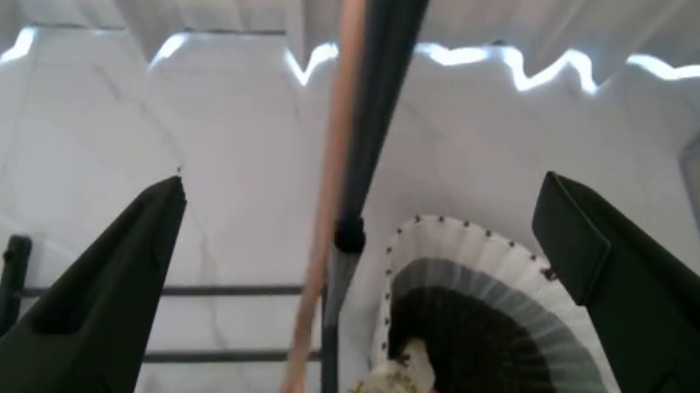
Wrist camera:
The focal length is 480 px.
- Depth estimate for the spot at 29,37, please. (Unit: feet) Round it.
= 4
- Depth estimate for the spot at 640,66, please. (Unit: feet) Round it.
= 4
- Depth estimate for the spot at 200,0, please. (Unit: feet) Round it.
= 4
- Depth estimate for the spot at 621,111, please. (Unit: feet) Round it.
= 4
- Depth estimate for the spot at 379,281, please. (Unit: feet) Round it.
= 4
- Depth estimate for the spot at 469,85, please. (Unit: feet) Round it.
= 4
